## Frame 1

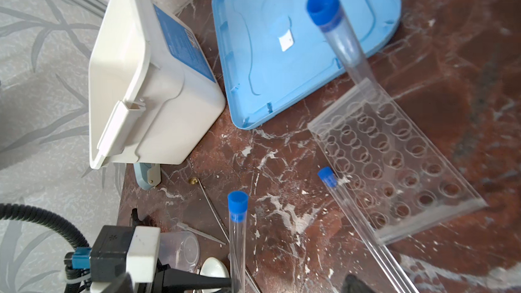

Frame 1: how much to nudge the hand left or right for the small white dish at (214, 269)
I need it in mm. 29 millimeters left
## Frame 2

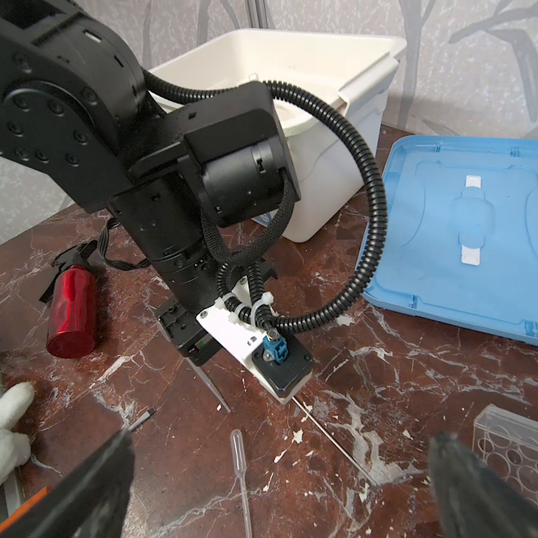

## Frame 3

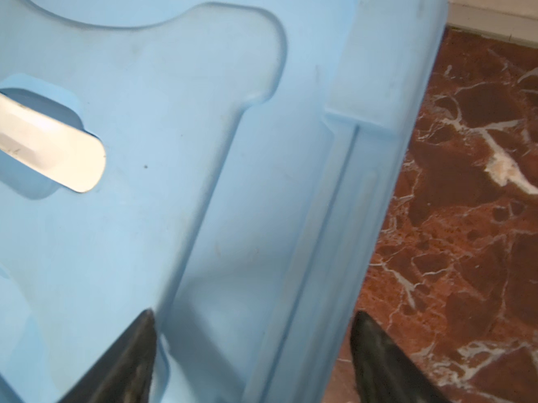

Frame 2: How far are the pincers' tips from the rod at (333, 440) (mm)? around 205 millimeters
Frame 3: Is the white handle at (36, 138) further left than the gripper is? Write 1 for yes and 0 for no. 1
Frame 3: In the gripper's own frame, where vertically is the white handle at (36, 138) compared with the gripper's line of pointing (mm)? 37 millimeters up
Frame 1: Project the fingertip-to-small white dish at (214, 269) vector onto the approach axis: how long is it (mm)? around 173 millimeters
